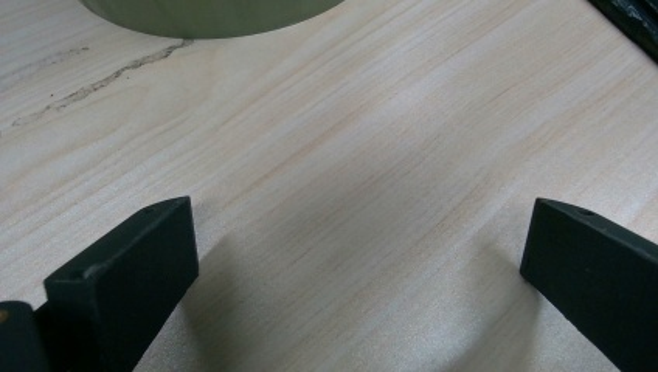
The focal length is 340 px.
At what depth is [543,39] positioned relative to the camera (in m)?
0.14

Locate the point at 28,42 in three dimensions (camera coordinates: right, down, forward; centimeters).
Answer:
(-12.5, -6.0, 13.9)

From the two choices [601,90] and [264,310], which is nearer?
[264,310]

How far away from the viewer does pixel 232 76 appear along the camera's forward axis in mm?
132

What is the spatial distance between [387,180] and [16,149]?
0.13 meters

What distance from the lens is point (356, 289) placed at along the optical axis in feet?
0.32

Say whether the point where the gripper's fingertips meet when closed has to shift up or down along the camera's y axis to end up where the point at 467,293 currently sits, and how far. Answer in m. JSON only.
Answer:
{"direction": "down", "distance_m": 0.023}

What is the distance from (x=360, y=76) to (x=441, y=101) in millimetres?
32

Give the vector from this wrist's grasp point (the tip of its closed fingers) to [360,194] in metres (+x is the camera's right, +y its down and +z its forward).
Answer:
(0.001, -0.005, -0.004)

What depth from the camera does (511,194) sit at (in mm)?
109

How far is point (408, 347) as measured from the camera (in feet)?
0.29

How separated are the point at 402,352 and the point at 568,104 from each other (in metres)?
0.11

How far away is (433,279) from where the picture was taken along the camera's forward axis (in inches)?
3.82

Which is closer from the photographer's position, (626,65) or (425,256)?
(425,256)

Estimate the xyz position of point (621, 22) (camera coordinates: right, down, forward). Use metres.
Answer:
(0.125, -0.070, 0.143)

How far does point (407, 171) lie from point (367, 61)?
0.05 metres

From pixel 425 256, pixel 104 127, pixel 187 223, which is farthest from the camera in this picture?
pixel 104 127

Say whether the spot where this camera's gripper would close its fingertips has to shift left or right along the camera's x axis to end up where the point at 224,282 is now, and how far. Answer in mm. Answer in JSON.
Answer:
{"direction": "left", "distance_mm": 40}

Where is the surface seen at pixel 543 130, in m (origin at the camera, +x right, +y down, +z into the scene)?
(0.077, -0.020, 0.120)

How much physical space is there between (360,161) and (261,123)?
0.04 m

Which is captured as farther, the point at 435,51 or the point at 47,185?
the point at 435,51

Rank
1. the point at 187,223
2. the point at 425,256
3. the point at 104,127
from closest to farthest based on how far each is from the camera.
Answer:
the point at 187,223 < the point at 425,256 < the point at 104,127

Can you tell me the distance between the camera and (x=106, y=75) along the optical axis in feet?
0.43

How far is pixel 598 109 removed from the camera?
12.4cm

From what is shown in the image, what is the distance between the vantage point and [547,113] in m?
0.12

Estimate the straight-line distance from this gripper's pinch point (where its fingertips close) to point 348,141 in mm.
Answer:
24
